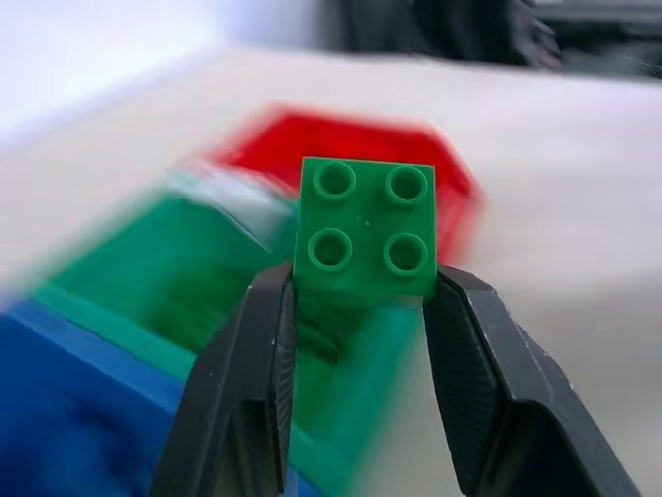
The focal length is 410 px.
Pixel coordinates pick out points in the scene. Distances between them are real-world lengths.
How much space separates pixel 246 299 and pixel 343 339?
0.158 meters

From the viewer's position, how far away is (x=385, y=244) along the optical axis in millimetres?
91

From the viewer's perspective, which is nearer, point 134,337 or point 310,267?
point 310,267

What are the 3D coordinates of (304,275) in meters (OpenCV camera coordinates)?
(-0.006, 0.006, 0.091)

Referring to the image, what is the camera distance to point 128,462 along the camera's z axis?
175 millimetres

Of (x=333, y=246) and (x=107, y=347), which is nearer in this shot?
(x=333, y=246)

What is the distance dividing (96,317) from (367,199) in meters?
0.140

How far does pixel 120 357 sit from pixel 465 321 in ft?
0.483

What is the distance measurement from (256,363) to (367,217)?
0.044m

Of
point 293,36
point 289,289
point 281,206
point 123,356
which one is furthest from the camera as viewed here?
point 293,36

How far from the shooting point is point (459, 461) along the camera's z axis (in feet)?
0.239

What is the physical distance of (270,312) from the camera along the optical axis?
0.074m

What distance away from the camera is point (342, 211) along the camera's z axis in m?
0.094

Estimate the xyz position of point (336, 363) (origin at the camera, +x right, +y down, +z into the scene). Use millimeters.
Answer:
(3, 61, 219)

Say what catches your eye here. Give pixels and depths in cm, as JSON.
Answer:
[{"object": "green block", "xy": [364, 234], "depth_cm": 9.3}]

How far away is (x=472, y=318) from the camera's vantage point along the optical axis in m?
0.072

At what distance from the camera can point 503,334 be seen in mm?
67

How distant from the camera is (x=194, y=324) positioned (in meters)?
0.225
